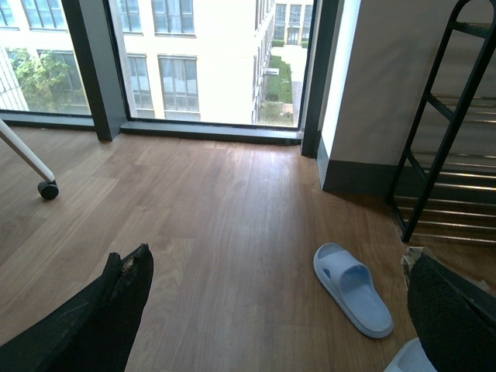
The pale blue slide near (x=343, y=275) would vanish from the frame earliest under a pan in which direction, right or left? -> left
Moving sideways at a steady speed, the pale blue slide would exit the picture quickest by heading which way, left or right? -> right
